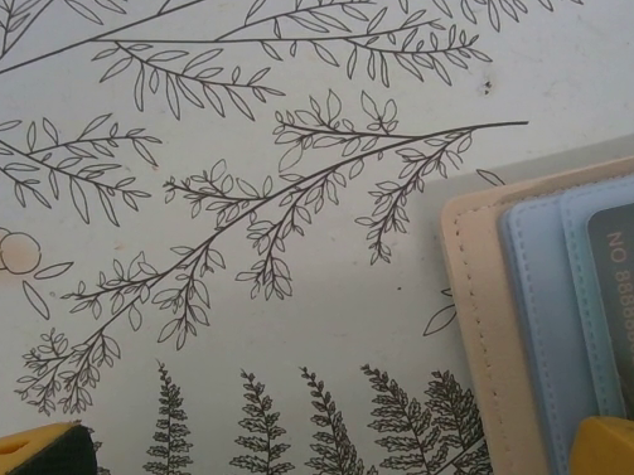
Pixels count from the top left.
**how far away is pixel (401, 217) from the camera in this shot
[a] 0.106 m
[b] 0.196 m**
a

**Pixel (422, 73) is how far from the camera?
[a] 0.172 m
[b] 0.108 m**
b

**Range to pixel (124, 286)?
[a] 0.054 m
[b] 0.107 m**
b

**distance camera pixel (495, 271)
[a] 0.050 m
[b] 0.103 m
[c] 0.214 m
[d] 0.445 m**
b

**Find the depth of pixel (124, 303).
[a] 0.106 m
[b] 0.060 m**
a

